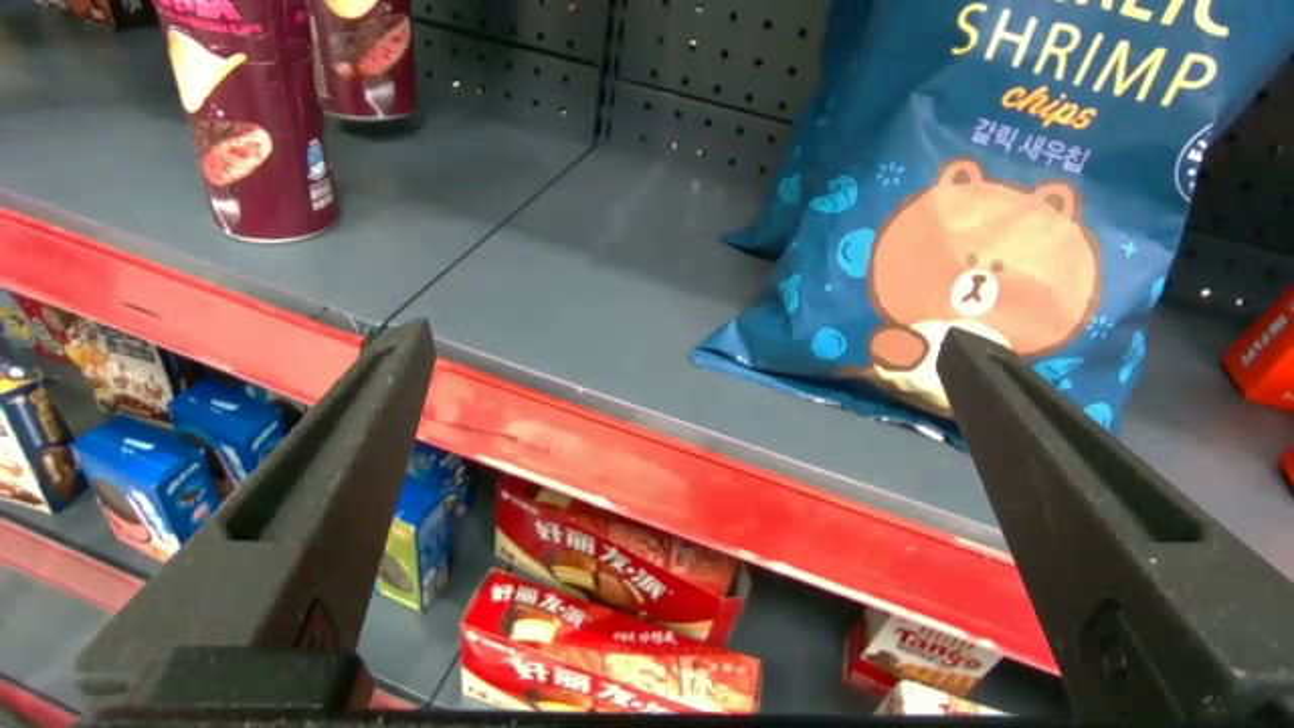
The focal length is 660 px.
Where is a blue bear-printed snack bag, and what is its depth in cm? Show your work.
Pixel: (1032, 112)
Endpoints: (835, 108), (1168, 264)
Size in pixels = sqrt((1168 - 835)^2 + (264 - 108)^2) = 368 px
Actual size ≈ 14.8 cm
Depth = focal length * actual size / size in pixels = 660 * 14.8 / 368 = 26.5 cm
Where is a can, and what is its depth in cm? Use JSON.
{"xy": [235, 39], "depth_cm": 29.0}
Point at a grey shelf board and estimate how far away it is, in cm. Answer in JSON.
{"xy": [603, 282], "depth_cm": 37.1}
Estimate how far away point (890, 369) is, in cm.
28.5
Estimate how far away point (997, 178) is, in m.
0.260
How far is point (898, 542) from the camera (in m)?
0.282
